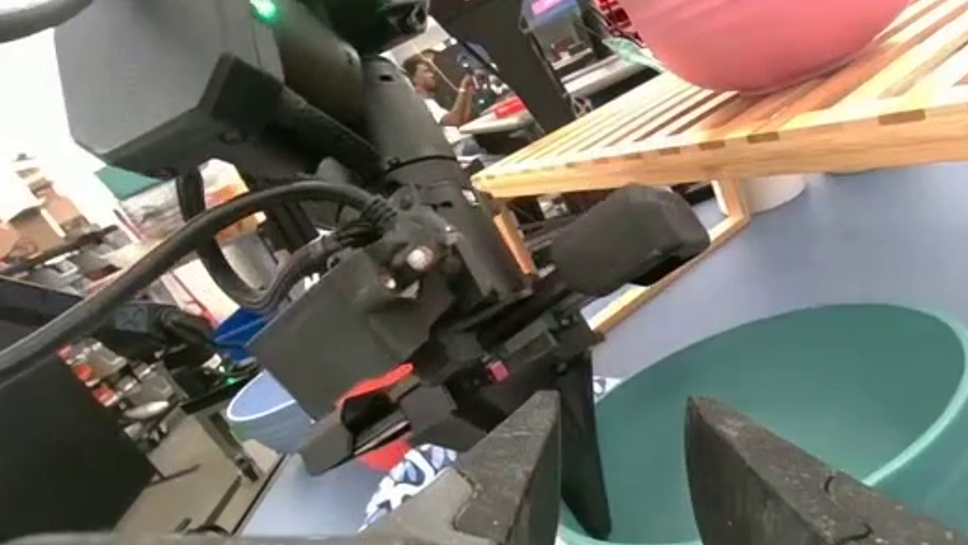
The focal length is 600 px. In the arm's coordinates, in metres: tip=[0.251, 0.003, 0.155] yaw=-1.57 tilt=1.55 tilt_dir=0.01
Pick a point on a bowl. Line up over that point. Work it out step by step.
Bowl: at (744, 34)
Going straight down, the gripper lands: below the picture
Error right in the picture: about 0.092 m
Error up in the picture: about 0.199 m
Picture right, in the arm's axes = (cos(yaw), sin(yaw)) = (cos(-1.57), sin(-1.57)) = (0.001, -1.000)
Picture up, in the arm's axes = (-sin(yaw), cos(yaw)) = (1.000, 0.001)
Move = error right * picture right + error up * picture up = 0.092 * (0.001, -1.000) + 0.199 * (1.000, 0.001) = (0.199, -0.092) m
New position = tip + move = (0.251, 0.003) + (0.199, -0.092) = (0.450, -0.089) m
Length of the move = sqrt(0.199^2 + (-0.092)^2) = 0.219 m
Lined up already (within 0.02 m)? 0.219 >= 0.02, so no
